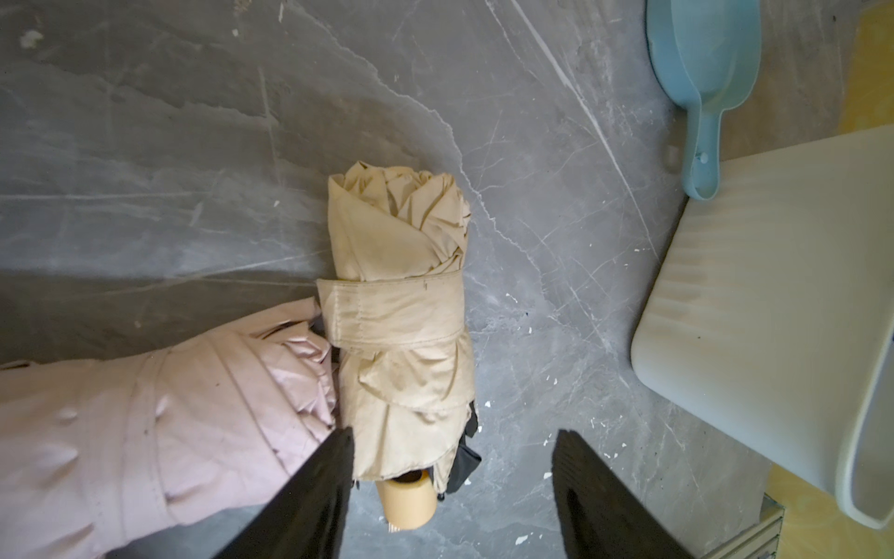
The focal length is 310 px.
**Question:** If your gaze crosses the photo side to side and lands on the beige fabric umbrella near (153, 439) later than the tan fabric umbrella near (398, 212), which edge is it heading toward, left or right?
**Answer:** left

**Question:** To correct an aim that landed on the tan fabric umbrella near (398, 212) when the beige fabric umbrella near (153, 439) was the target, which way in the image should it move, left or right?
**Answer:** left

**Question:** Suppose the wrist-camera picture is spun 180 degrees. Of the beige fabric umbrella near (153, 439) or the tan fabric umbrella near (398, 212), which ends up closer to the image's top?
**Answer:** the beige fabric umbrella

